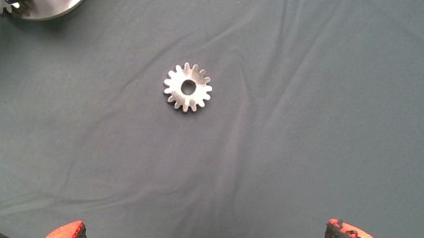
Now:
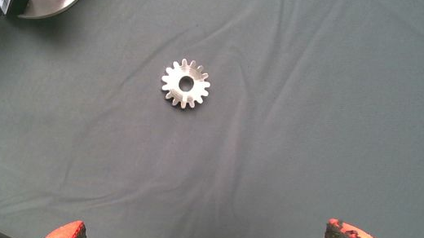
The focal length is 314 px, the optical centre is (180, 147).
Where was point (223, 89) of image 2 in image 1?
[224, 93]
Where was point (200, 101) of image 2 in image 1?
[202, 105]
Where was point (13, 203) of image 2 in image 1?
[14, 204]
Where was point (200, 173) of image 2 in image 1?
[200, 176]
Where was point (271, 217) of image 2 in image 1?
[270, 220]
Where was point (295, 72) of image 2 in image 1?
[296, 77]
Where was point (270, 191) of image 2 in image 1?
[270, 194]
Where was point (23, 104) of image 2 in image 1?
[25, 106]
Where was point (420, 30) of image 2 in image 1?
[420, 37]
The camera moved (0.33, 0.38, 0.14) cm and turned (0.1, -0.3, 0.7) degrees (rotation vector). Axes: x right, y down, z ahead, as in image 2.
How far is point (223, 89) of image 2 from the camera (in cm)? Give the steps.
In image 1: (224, 93)
Lens distortion: small
With the camera's turn undone = (224, 93) rotated by (-0.1, 0.3, -0.7) degrees = (225, 93)
Shift in y = 93 - 89 = 4 px, too small to triangulate
Estimated depth ~ 35.7 cm
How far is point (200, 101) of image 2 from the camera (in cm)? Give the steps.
In image 1: (202, 105)
Lens distortion: small
With the camera's turn undone = (202, 105) rotated by (-0.1, 0.3, -0.7) degrees = (203, 105)
Shift in y = 105 - 101 = 4 px, too small to triangulate
Estimated depth ~ 33.3 cm
